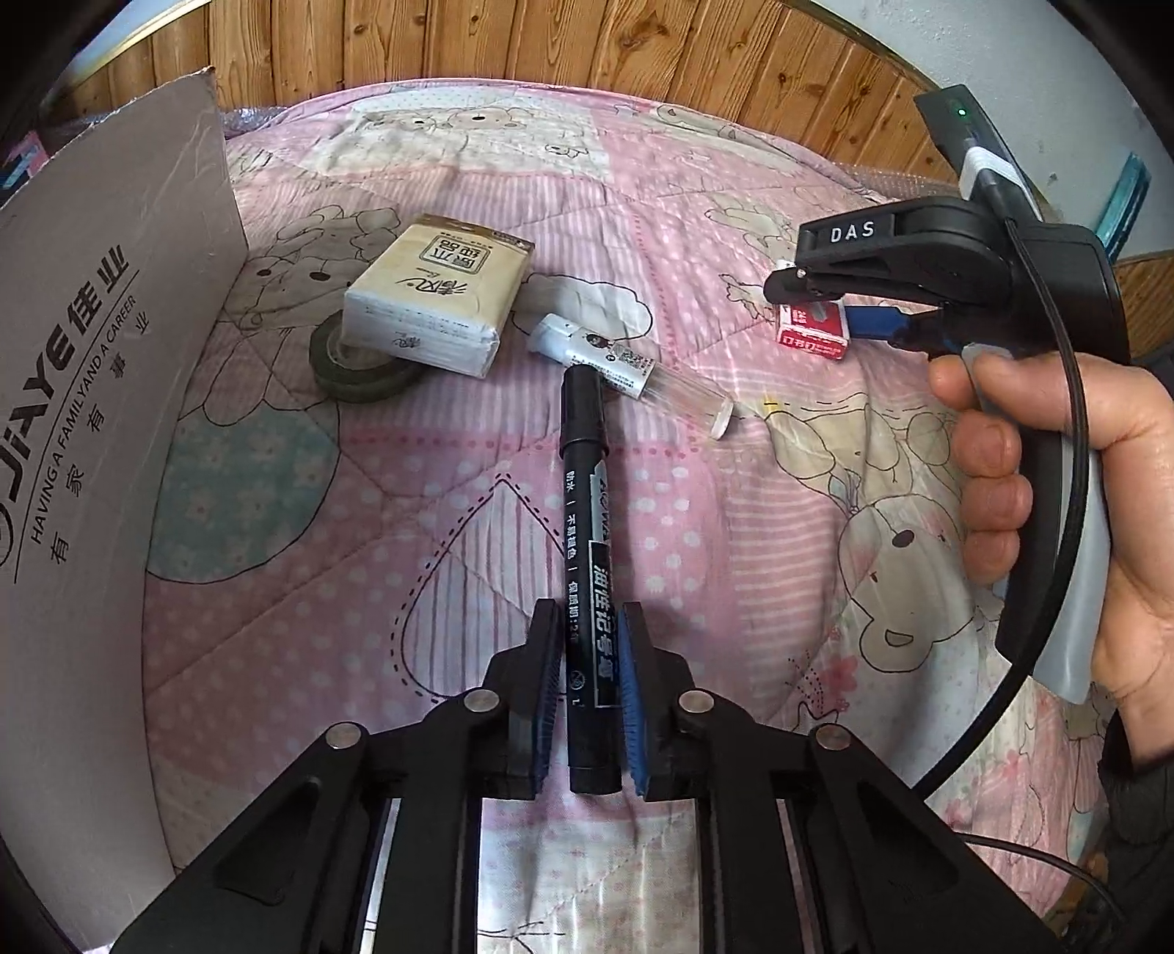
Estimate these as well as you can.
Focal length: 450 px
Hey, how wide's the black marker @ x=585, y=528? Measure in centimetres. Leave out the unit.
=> 1.3
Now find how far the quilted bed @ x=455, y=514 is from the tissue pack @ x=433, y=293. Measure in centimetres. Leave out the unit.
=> 7.2
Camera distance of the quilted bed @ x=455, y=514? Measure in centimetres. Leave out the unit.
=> 13.4
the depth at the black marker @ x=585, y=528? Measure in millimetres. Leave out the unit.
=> 129
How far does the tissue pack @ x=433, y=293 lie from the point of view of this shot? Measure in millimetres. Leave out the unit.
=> 130
